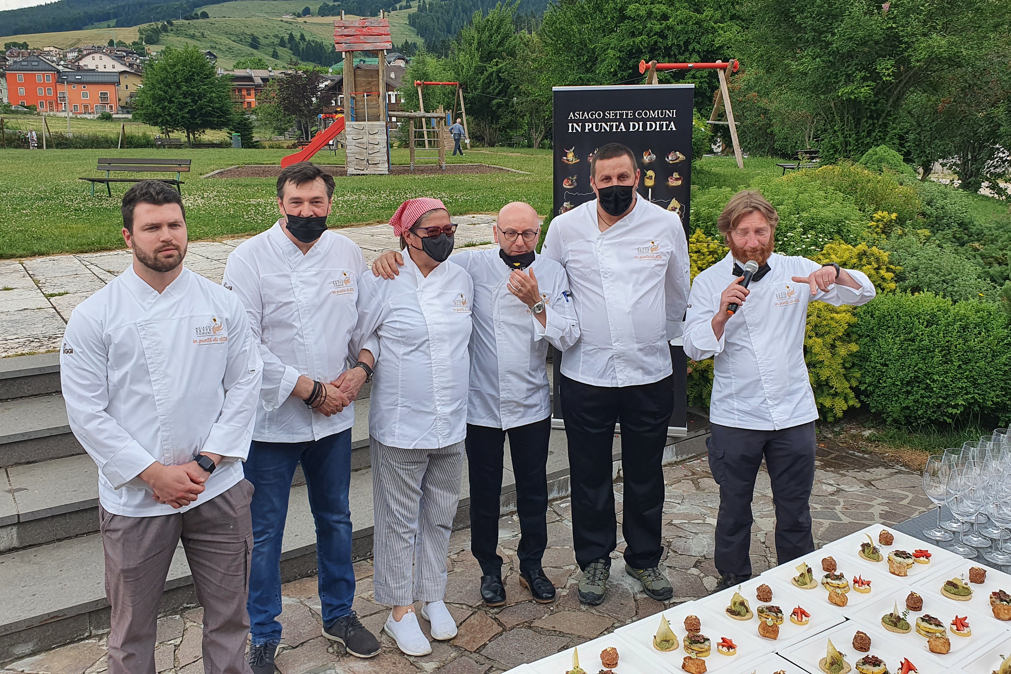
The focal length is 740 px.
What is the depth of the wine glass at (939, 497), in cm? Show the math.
Opposite edges: (935, 455), (938, 541)
Physical span ≈ 36.7 cm
Span in the image = √((938 − 935)² + (541 − 455)²) = 86 px
Depth = focal length × physical span / span in the image = 740 × 36.7 / 86 = 315.8 cm
